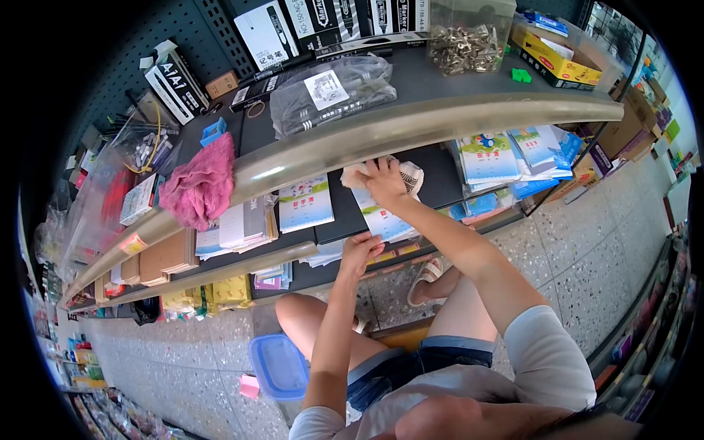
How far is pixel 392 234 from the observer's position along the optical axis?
52.4cm

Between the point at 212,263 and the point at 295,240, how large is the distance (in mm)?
295

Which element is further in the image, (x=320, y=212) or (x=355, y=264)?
(x=320, y=212)

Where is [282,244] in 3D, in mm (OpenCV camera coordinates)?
(-200, 53, 536)

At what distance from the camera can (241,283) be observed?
91.0 cm

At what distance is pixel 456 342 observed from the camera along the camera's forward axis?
48.7 centimetres

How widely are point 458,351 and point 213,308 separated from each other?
3.432 ft

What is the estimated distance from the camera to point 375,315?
102.1cm

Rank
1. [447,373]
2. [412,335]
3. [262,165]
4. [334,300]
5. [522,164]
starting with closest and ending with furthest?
[262,165] < [447,373] < [334,300] < [522,164] < [412,335]

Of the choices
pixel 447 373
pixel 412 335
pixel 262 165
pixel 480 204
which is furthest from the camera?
pixel 480 204

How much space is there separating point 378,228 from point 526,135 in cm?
54.0

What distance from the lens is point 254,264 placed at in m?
0.538

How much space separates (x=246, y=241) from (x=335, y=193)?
258 millimetres

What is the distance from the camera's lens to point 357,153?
0.794 ft

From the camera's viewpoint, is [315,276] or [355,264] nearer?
[355,264]

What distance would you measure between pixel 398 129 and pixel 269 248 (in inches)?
17.56

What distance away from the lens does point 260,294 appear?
934mm

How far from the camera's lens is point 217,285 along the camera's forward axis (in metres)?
0.904

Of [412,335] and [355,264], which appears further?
[412,335]

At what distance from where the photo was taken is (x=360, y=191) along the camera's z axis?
56.3cm

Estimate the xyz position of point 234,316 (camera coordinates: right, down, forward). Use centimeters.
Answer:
(-73.3, 53.0, 105.8)

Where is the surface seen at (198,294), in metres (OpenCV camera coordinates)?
(-0.726, 0.313, 0.764)

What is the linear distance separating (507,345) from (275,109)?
1.397 feet
